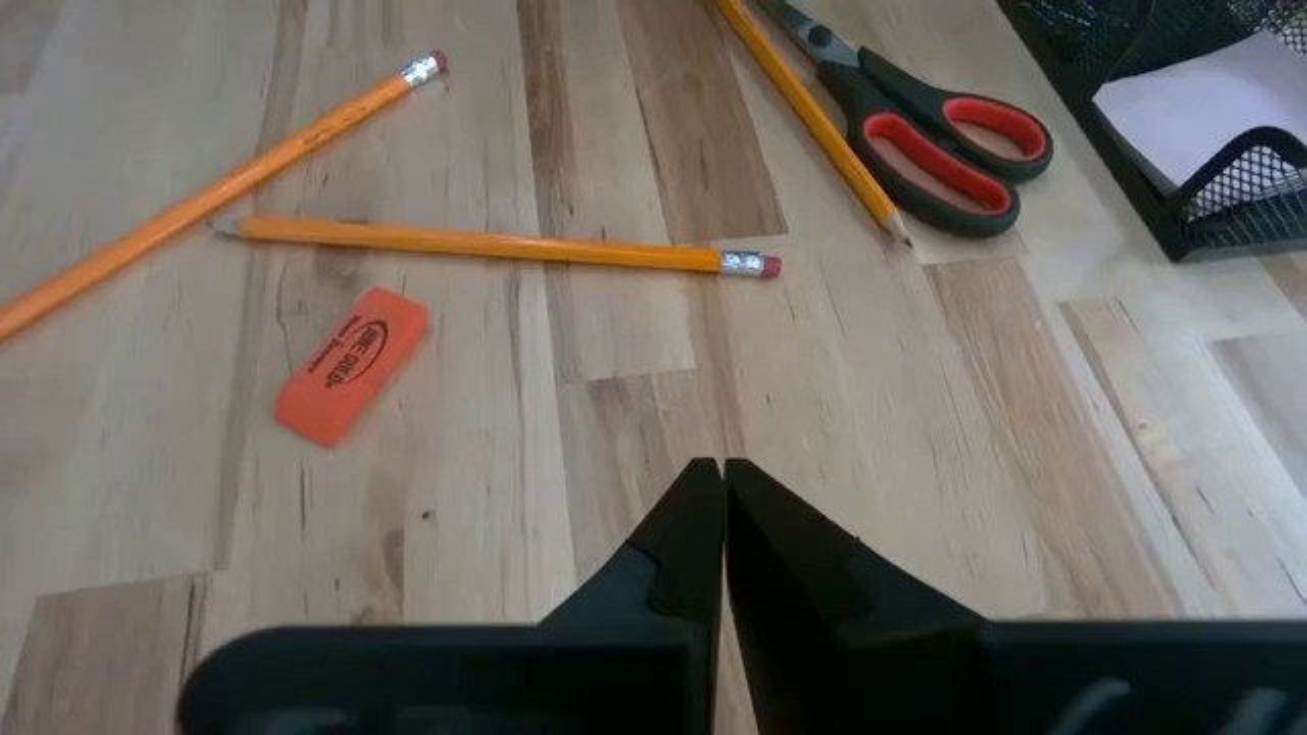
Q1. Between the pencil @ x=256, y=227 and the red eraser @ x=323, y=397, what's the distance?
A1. 6.9 cm

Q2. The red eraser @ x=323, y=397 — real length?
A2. 4.9 cm

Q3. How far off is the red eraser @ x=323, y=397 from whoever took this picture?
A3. 18.9 cm

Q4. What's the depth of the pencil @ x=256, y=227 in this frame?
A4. 21.4 cm

